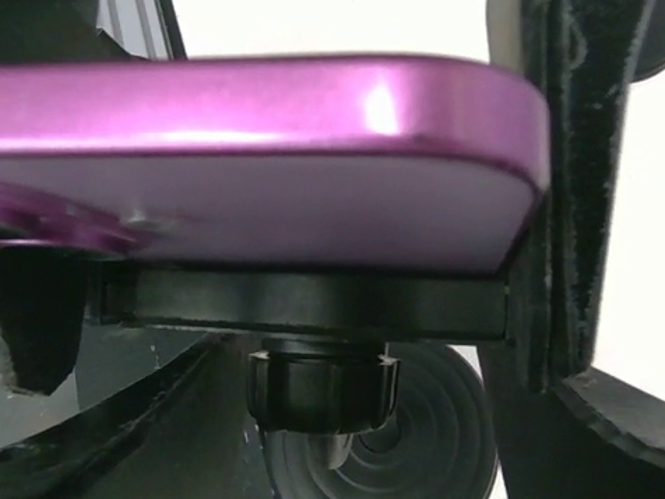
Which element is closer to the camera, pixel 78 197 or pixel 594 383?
pixel 78 197

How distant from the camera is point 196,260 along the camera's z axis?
90mm

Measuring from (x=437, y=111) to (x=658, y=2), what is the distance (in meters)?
0.569

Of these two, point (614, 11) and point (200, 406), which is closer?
point (614, 11)

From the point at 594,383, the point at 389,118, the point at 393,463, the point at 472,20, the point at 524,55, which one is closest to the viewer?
the point at 389,118

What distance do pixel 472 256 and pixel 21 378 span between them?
71mm

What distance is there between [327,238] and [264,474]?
0.369 meters

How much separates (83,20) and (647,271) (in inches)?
15.79

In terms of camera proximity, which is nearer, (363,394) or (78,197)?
(78,197)

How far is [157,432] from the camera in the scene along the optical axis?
3.19 inches

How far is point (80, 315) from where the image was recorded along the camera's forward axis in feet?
0.349

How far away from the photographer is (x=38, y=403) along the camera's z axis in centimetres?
46.2

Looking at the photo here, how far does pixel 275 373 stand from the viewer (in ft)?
0.349

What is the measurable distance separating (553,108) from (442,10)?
533 mm

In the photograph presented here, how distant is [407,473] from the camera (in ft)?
1.265

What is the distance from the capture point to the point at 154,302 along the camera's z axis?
0.106m

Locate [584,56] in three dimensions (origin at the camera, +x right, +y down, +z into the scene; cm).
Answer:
(2.5, -1.9, 5.9)

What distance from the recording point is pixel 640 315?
0.399 meters

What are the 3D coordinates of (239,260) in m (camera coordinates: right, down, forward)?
(-0.013, 0.002, 0.088)

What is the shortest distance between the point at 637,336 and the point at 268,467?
0.862ft

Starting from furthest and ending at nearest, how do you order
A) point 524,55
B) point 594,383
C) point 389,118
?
point 594,383 → point 524,55 → point 389,118

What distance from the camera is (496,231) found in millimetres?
62

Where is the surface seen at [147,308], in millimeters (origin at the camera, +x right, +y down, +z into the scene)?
(-32, 10, 106)
